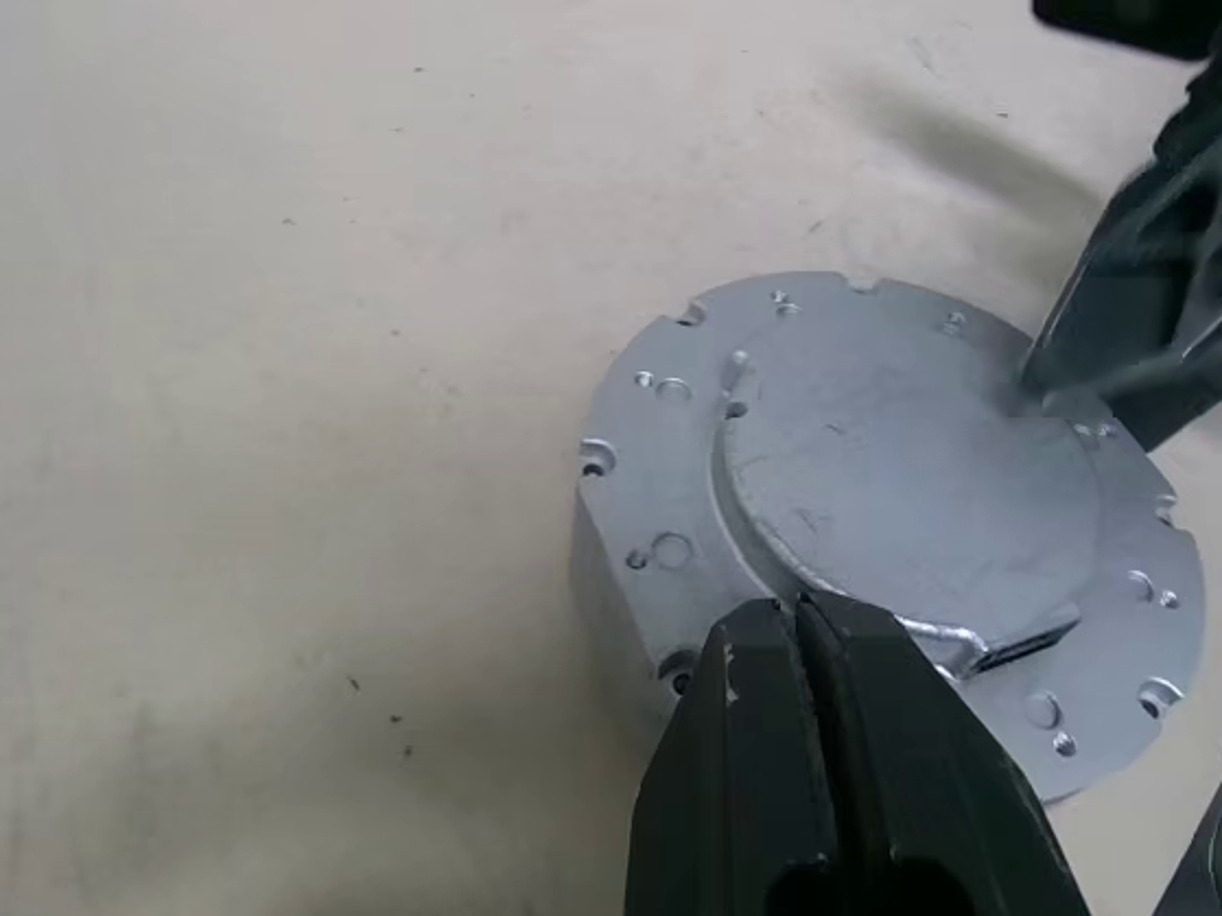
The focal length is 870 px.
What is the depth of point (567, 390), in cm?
15.4
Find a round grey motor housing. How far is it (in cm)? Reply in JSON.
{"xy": [816, 433], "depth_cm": 11.8}
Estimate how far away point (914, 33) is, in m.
0.258
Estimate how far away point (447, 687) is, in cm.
12.0
